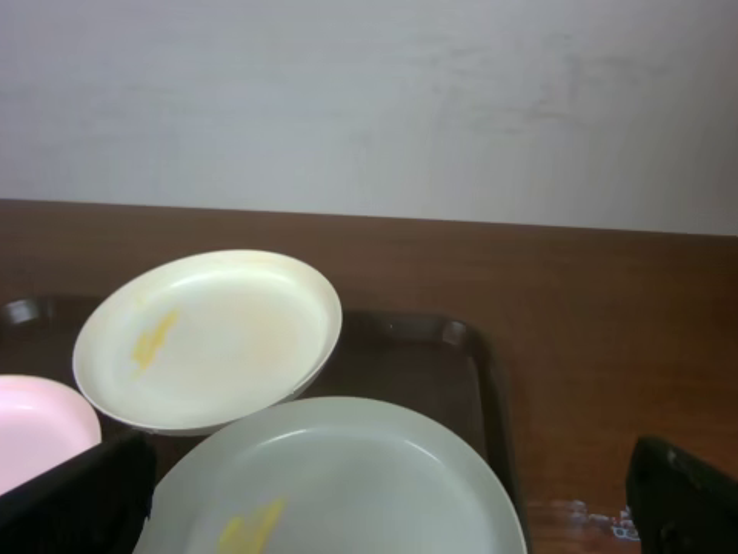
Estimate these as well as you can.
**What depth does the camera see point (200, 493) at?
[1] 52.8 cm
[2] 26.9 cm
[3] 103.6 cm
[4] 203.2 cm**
[2]

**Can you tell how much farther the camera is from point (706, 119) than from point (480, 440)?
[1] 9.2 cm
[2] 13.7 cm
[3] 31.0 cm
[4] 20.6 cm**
[4]

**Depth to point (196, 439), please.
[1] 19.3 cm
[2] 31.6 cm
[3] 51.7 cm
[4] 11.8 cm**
[2]

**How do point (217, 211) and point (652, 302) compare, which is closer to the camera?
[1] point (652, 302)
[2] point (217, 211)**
[1]

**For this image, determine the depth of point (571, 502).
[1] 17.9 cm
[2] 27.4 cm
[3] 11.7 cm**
[2]

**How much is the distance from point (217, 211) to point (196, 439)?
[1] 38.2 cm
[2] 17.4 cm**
[1]

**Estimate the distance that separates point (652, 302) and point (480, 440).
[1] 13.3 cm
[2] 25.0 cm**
[2]

